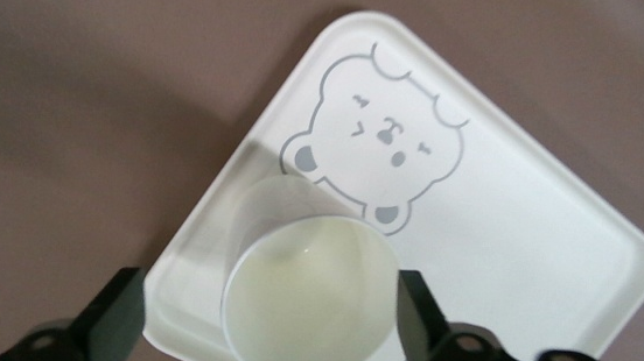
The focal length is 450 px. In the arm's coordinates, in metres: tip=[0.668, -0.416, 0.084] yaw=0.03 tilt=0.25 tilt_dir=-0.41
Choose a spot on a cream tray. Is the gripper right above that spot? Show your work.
Cream tray: pixel (529, 226)
Where the gripper would land: (243, 209)
Error right in the picture ≈ 0.182 m
Error up in the picture ≈ -0.029 m
Picture right, in the arm's axes = (cos(yaw), sin(yaw)) = (cos(0.03), sin(0.03)) = (1.000, 0.030)
Picture up, in the arm's axes = (-sin(yaw), cos(yaw)) = (-0.030, 1.000)
Move = error right × picture right + error up × picture up = 0.182 × (1.000, 0.030) + (-0.029) × (-0.030, 1.000) = (0.183, -0.024) m
Target = tip + move = (0.668, -0.416) + (0.183, -0.024) = (0.851, -0.440) m
Length of the move = √(0.183² + (-0.024)²) = 0.185 m
Lined up (within 0.02 m)? 0.185 ≥ 0.02, so no
